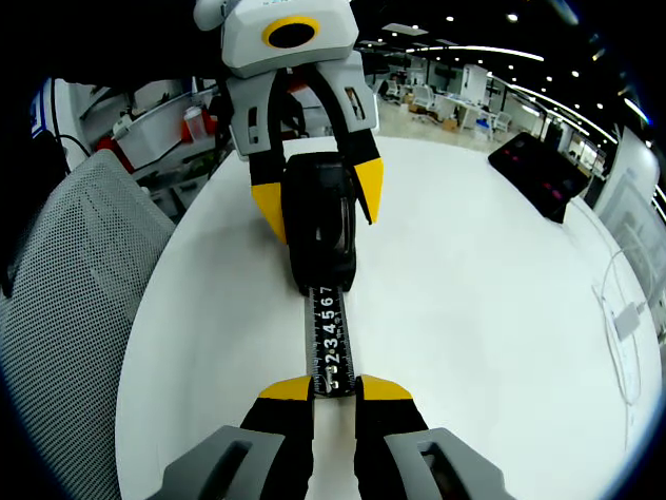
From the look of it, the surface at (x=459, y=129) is 301 centimeters from the camera.
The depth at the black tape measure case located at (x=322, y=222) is 13 centimeters.
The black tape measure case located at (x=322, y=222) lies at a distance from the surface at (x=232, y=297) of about 10 centimeters.
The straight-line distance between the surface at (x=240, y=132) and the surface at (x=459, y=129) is 419 centimeters.
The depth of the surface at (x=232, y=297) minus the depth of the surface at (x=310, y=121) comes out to -75 centimeters.
